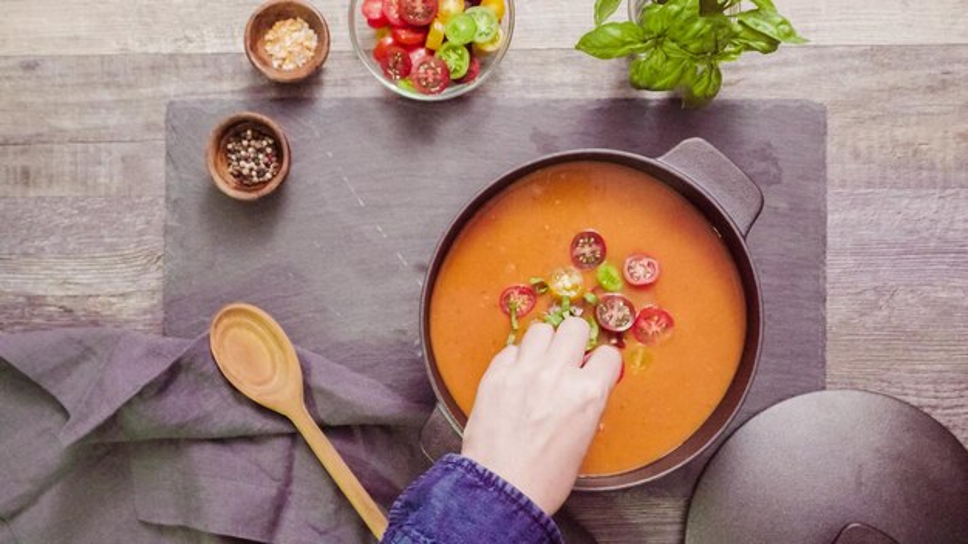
the cast iron pot handle at x=718, y=180 maximum length: 2.9 inches
the dark slate serving board estimated length: 19.1 inches
required jaw opening for the small wooden bowl at x=223, y=159: 2.5 inches
